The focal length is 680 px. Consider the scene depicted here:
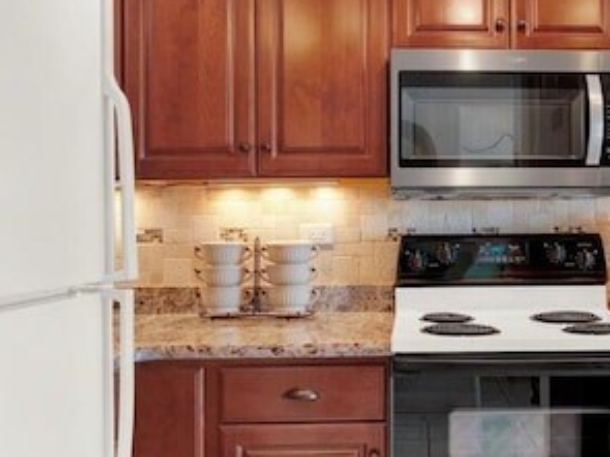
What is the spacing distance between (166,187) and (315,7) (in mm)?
870

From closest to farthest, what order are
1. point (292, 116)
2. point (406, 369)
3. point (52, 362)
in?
point (52, 362), point (406, 369), point (292, 116)

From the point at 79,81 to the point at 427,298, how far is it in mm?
1516

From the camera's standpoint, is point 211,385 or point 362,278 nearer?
point 211,385

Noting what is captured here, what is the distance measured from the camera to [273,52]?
2.31m

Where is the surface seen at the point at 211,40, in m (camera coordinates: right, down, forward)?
(-0.29, -0.61, 2.33)

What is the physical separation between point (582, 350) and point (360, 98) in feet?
3.51

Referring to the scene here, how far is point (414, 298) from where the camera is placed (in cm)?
241

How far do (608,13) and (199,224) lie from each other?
1639mm

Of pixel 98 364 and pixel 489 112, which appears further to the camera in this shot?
pixel 489 112

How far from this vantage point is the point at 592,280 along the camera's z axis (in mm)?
2329

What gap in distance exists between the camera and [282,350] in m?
1.97

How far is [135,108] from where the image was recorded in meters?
2.36

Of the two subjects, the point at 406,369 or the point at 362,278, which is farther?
the point at 362,278

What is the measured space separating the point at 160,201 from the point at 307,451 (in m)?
1.15

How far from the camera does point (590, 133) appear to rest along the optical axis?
2068 mm

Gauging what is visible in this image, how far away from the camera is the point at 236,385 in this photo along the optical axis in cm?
200

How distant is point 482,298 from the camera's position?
93.3 inches

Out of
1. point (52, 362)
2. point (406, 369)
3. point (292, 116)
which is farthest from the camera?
point (292, 116)

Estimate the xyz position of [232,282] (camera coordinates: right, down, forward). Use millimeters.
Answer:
(-239, 188, 2446)

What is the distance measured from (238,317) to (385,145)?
780mm

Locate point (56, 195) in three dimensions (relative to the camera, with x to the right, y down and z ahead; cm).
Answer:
(-37, -5, 112)

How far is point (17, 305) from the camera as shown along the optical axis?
104 centimetres
